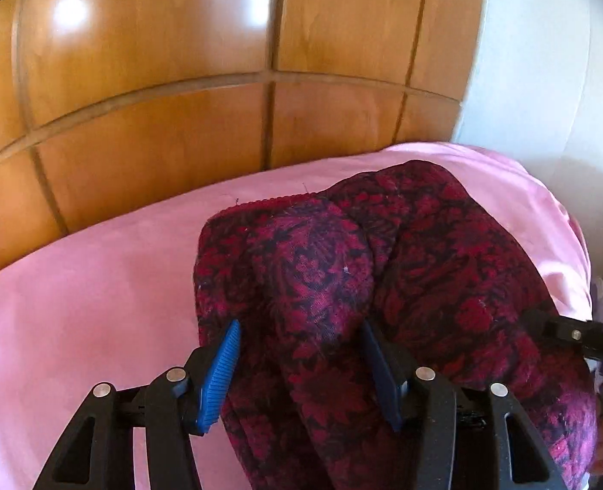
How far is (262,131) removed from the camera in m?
0.444

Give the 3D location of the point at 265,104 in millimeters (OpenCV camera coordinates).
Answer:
(-63, -246, 413)

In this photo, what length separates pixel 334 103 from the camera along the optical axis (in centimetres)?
48.6

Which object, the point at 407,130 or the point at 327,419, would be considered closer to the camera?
the point at 327,419

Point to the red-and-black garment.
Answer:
(386,282)

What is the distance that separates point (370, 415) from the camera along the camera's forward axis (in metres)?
0.087

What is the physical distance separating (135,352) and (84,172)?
0.302 meters

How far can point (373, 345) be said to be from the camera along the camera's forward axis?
0.319 ft

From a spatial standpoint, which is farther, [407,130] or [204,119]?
[407,130]

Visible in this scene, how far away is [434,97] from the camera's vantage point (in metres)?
0.602

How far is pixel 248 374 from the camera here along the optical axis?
4.62 inches

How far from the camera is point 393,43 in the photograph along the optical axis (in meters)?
0.430

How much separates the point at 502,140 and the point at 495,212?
1.718 ft

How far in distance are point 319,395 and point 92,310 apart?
0.222 m

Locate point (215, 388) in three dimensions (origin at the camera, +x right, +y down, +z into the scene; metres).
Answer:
(-0.029, 0.049, 0.077)

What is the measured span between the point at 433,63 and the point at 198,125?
0.607 m

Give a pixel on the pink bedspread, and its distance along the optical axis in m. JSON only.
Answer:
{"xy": [86, 299], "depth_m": 0.192}

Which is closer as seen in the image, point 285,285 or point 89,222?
point 285,285

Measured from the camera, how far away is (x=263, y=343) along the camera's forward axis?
125 millimetres
